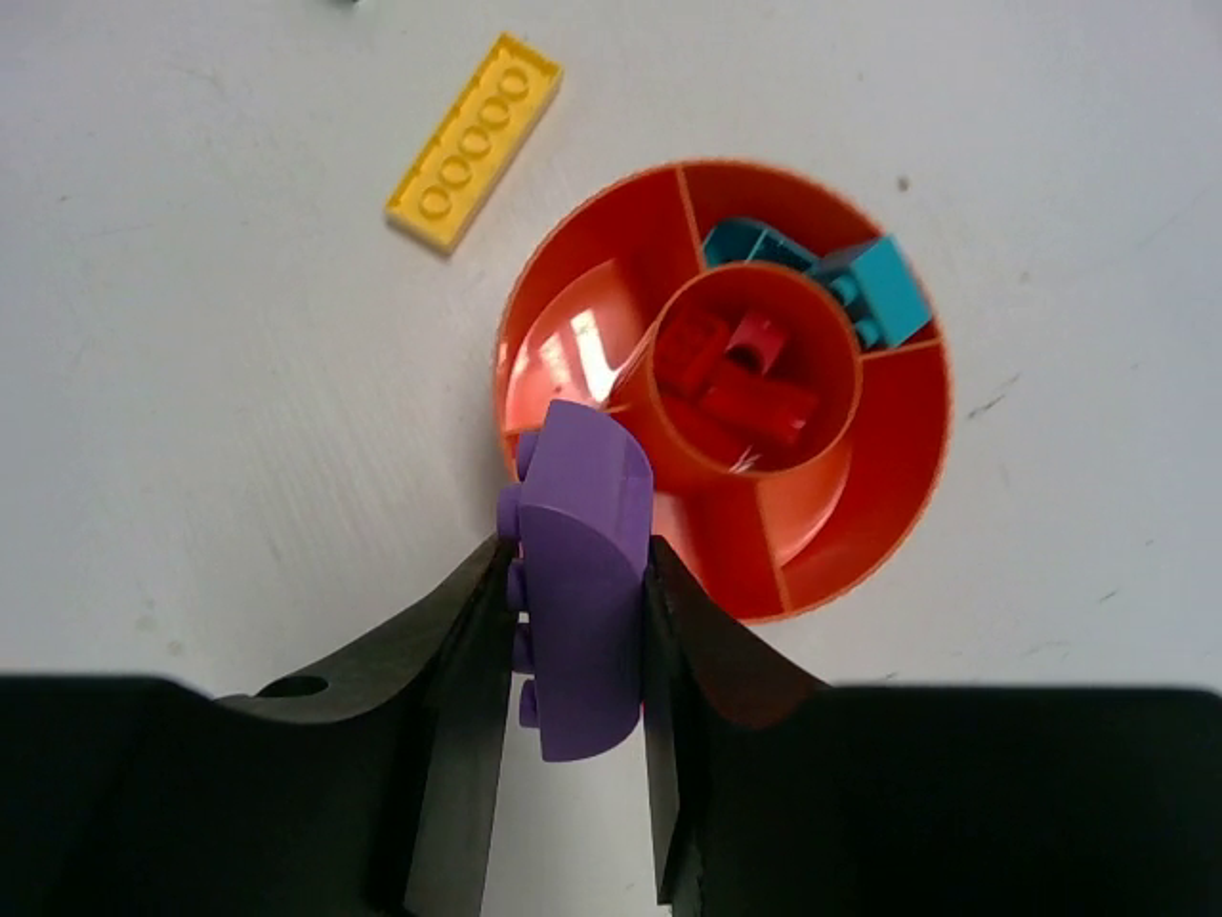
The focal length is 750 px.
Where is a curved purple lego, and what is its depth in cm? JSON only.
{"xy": [579, 511], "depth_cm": 11.7}
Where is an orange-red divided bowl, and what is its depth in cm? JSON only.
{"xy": [604, 266], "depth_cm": 30.1}
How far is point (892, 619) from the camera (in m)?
0.332
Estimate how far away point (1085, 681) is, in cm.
34.2
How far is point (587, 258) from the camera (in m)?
0.280
